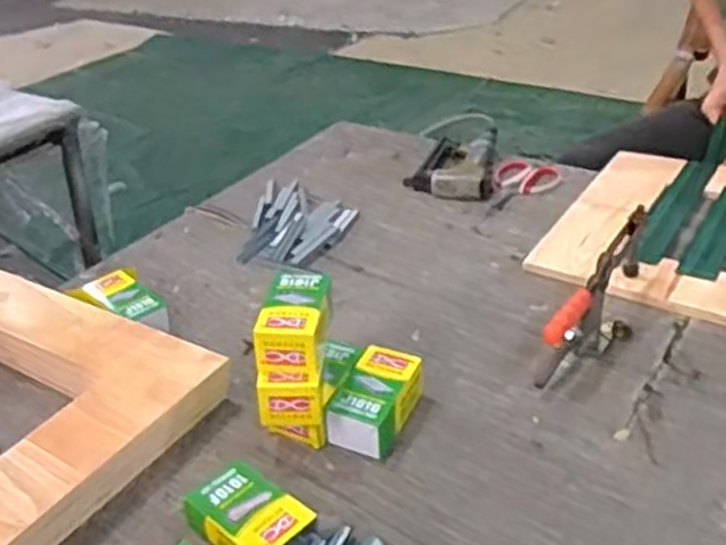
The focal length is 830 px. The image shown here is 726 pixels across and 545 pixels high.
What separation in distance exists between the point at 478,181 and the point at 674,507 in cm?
65.4

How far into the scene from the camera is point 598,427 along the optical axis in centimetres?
93.7

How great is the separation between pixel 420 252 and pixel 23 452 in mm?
655

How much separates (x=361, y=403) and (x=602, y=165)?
77.1 cm

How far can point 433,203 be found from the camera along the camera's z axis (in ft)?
4.560

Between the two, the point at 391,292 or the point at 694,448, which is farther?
the point at 391,292

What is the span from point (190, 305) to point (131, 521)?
14.92 inches

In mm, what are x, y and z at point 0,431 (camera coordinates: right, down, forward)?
(-439, 194, 959)

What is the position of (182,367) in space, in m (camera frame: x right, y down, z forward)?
(-0.207, 0.109, 0.929)

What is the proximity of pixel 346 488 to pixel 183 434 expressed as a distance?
0.192 meters

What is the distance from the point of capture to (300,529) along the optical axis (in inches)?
30.67

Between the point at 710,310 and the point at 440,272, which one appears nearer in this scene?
the point at 710,310

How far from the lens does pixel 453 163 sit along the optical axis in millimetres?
1460

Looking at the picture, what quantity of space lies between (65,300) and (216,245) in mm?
293

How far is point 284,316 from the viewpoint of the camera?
2.830ft

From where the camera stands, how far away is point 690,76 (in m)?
1.955

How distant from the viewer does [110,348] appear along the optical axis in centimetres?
97.2

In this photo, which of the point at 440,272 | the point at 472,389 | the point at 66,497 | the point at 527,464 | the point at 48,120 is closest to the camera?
the point at 66,497

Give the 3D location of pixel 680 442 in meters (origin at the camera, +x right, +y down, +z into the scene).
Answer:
(0.313, 0.170, 0.923)

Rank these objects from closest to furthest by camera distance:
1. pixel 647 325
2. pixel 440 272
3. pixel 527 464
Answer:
1. pixel 527 464
2. pixel 647 325
3. pixel 440 272

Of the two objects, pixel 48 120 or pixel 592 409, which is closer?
pixel 592 409

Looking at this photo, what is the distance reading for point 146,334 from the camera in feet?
3.215

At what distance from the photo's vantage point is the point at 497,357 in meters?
1.041
